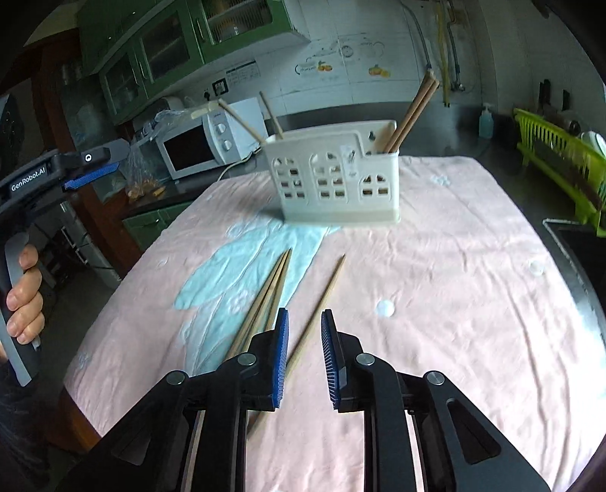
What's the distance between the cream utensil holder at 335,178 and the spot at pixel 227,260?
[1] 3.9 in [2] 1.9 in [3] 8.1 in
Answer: 3
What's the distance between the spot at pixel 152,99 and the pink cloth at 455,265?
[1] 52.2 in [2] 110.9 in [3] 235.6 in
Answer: 1
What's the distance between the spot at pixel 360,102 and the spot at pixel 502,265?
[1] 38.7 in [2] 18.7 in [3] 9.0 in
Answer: 1
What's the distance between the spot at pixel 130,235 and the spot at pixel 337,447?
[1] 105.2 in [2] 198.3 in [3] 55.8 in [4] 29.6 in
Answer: 3
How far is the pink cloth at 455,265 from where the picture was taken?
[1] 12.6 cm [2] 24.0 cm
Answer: 2
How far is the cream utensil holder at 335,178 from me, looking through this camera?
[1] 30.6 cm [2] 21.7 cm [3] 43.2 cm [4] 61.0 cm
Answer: 1
